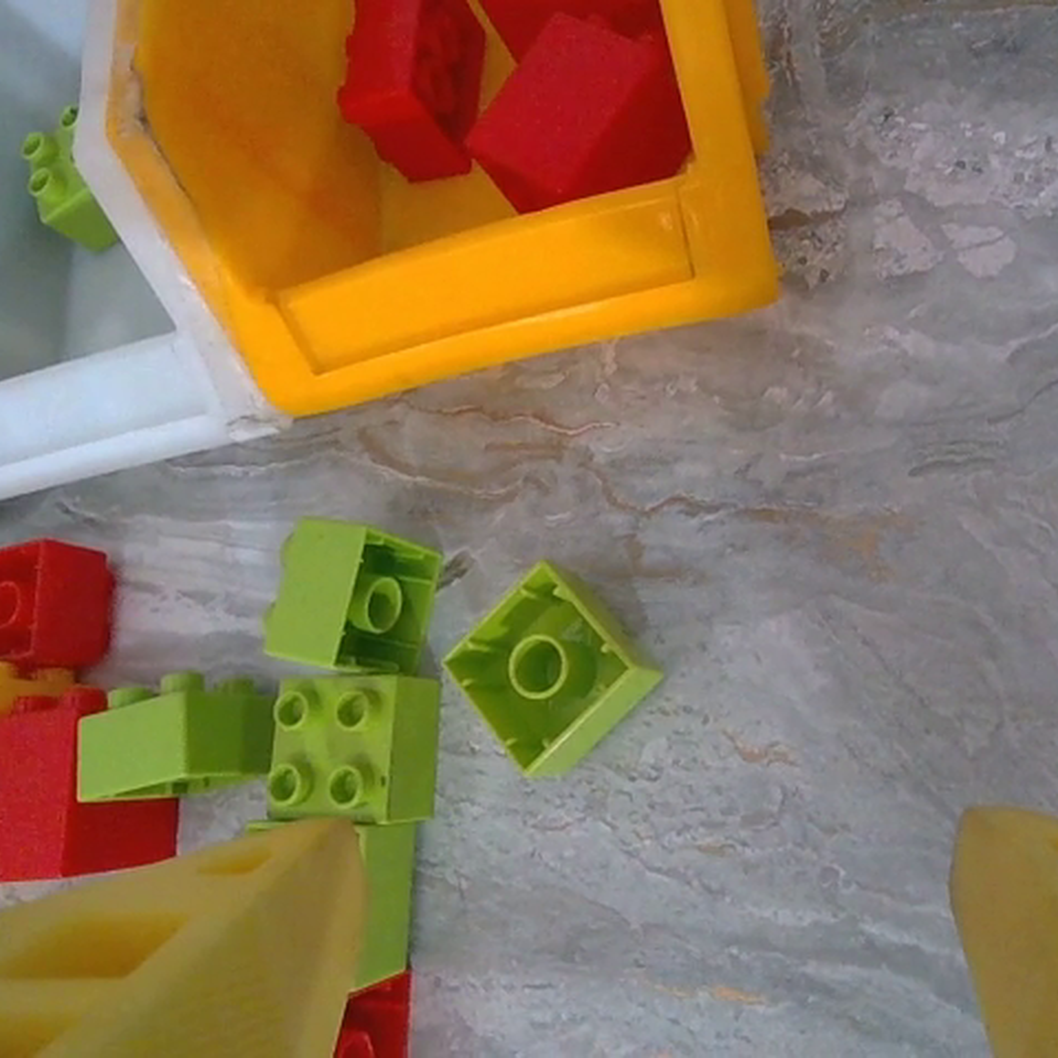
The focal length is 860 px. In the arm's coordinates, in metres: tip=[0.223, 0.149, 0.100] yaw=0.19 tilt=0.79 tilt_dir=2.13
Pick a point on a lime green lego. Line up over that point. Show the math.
Lime green lego: at (549, 671)
Where the gripper would land: (809, 819)
Offset right in the picture ~ -0.052 m
Offset up in the picture ~ 0.031 m
Picture right, in the arm's axes = (cos(yaw), sin(yaw)) = (cos(0.19), sin(0.19)) = (0.982, 0.189)
Picture up, in the arm's axes = (-sin(yaw), cos(yaw)) = (-0.189, 0.982)
Move = offset right * picture right + offset up * picture up = -0.052 * (0.982, 0.189) + 0.031 * (-0.189, 0.982) = (-0.057, 0.021) m
New position = tip + move = (0.223, 0.149) + (-0.057, 0.021) = (0.166, 0.170) m
Distance to move = sqrt((-0.057)**2 + 0.021**2) = 0.061 m
Lined up already (within 0.02 m)? 0.061 >= 0.02, so no
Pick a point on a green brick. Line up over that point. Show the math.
Green brick: at (353, 737)
Where the gripper would land: (809, 819)
Offset right in the picture ~ -0.095 m
Offset up in the picture ~ 0.018 m
Picture right, in the arm's axes = (cos(yaw), sin(yaw)) = (cos(0.19), sin(0.19)) = (0.982, 0.189)
Picture up, in the arm's axes = (-sin(yaw), cos(yaw)) = (-0.189, 0.982)
Move = offset right * picture right + offset up * picture up = -0.095 * (0.982, 0.189) + 0.018 * (-0.189, 0.982) = (-0.097, 0.000) m
New position = tip + move = (0.223, 0.149) + (-0.097, 0.000) = (0.126, 0.149) m
Distance to move = sqrt((-0.097)**2 + 0.000**2) = 0.097 m
Lined up already (within 0.02 m)? 0.097 >= 0.02, so no
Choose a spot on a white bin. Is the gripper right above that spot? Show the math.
White bin: at (69, 373)
Where the gripper would land: (809, 819)
Offset right in the picture ~ -0.163 m
Offset up in the picture ~ 0.106 m
Picture right, in the arm's axes = (cos(yaw), sin(yaw)) = (cos(0.19), sin(0.19)) = (0.982, 0.189)
Picture up, in the arm's axes = (-sin(yaw), cos(yaw)) = (-0.189, 0.982)
Move = offset right * picture right + offset up * picture up = -0.163 * (0.982, 0.189) + 0.106 * (-0.189, 0.982) = (-0.180, 0.073) m
New position = tip + move = (0.223, 0.149) + (-0.180, 0.073) = (0.043, 0.222) m
Distance to move = sqrt((-0.180)**2 + 0.073**2) = 0.194 m
Lined up (within 0.02 m)? 0.194 >= 0.02, so no
